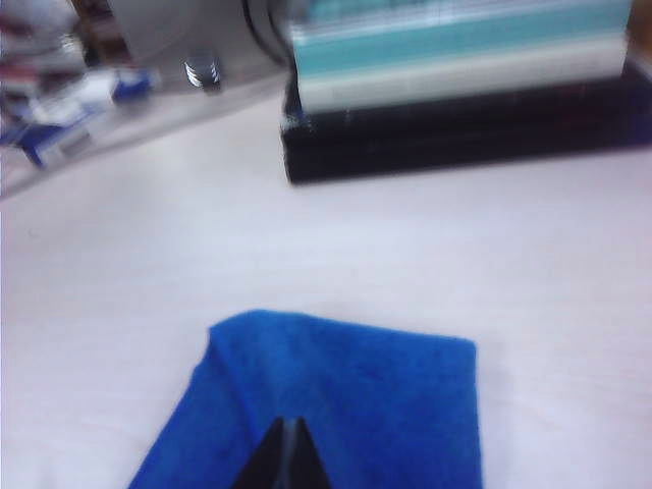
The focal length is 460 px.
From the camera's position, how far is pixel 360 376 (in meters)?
0.219

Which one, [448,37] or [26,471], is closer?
[26,471]

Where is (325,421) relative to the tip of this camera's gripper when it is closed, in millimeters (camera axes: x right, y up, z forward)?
(6, -40, 104)

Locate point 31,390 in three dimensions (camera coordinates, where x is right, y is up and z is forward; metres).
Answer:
(-0.179, -0.088, 0.277)

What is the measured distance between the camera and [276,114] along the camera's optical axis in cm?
51.0

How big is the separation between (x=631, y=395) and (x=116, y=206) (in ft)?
1.325

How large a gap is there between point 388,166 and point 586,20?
182 mm

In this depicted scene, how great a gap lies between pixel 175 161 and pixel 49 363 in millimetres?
234

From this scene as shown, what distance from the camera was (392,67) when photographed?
373mm

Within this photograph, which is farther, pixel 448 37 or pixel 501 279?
pixel 448 37

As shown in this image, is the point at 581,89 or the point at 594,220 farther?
the point at 581,89

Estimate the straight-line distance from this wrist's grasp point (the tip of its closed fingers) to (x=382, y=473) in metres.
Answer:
0.115

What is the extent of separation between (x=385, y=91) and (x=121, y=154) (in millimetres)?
291

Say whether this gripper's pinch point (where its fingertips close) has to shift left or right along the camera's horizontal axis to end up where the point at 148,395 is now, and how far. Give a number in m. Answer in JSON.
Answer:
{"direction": "left", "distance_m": 0.094}

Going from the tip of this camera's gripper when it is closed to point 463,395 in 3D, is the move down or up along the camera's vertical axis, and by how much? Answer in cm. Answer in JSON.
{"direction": "down", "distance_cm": 3.3}

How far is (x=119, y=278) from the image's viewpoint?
1.120 ft

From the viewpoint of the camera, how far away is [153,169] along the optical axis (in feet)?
1.507

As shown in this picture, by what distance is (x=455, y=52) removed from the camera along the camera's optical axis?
1.200ft

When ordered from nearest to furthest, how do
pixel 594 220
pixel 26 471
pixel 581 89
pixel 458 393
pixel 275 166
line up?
pixel 458 393 < pixel 26 471 < pixel 594 220 < pixel 581 89 < pixel 275 166

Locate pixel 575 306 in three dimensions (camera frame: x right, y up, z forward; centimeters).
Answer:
(13.8, -3.6, 26.5)

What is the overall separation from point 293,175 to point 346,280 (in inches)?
4.98

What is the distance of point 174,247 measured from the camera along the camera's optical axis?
0.360 m

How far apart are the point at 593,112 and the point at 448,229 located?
151 mm

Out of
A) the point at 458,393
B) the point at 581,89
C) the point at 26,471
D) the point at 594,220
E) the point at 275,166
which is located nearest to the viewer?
the point at 458,393

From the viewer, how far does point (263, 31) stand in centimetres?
57.2

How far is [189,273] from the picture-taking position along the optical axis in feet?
1.100

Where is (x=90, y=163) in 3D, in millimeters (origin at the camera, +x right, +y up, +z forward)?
(-254, 84, 489)
